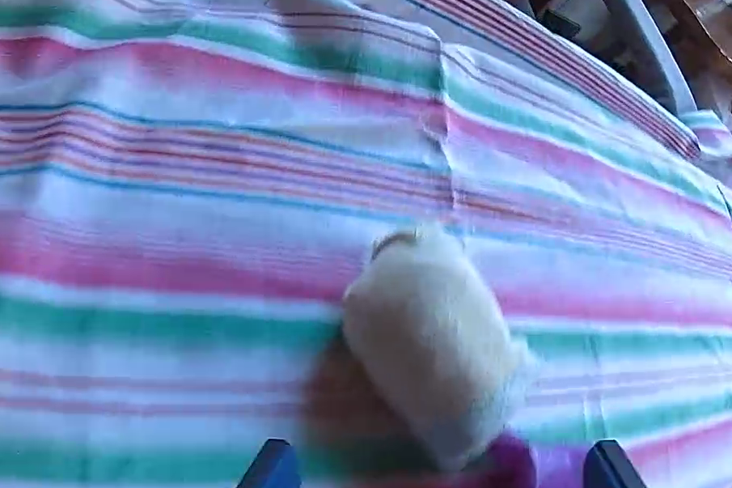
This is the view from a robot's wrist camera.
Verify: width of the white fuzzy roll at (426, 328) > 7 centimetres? no
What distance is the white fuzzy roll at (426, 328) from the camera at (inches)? 6.0
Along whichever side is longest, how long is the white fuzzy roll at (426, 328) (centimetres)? 7.4
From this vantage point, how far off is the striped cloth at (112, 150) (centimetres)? 14.8
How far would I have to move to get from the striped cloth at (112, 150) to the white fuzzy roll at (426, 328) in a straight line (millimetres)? 134
